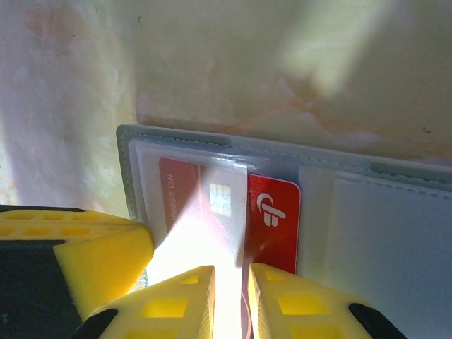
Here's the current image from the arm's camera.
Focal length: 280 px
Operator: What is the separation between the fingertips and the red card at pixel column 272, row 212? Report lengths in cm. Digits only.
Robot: 2.8
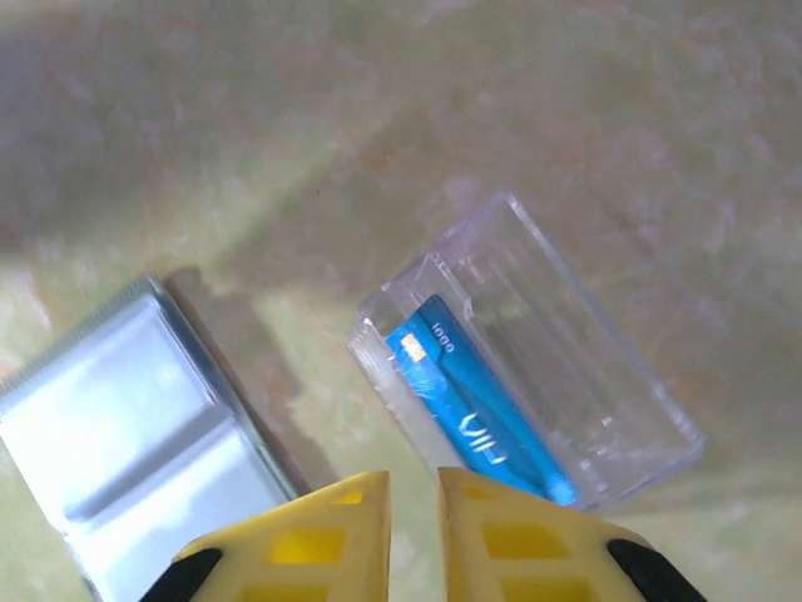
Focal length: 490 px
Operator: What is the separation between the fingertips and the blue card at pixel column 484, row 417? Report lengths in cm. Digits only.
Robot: 8.8
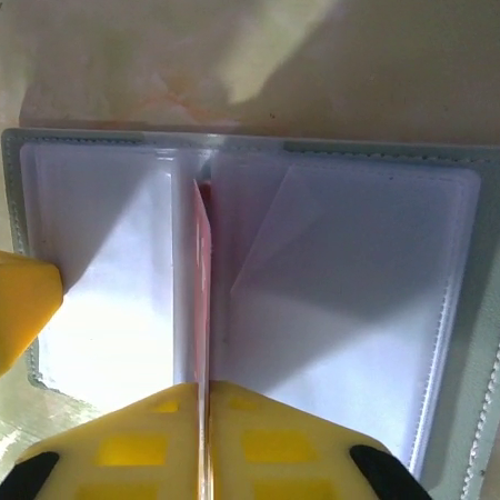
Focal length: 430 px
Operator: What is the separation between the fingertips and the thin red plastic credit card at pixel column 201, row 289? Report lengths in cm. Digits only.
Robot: 3.9
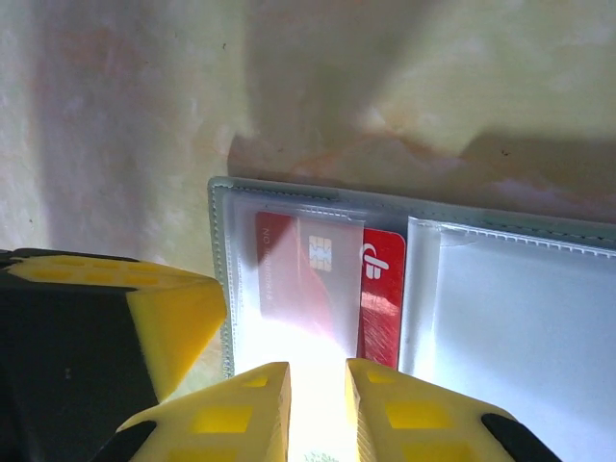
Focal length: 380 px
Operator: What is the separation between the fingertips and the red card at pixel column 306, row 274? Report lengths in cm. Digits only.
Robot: 4.2
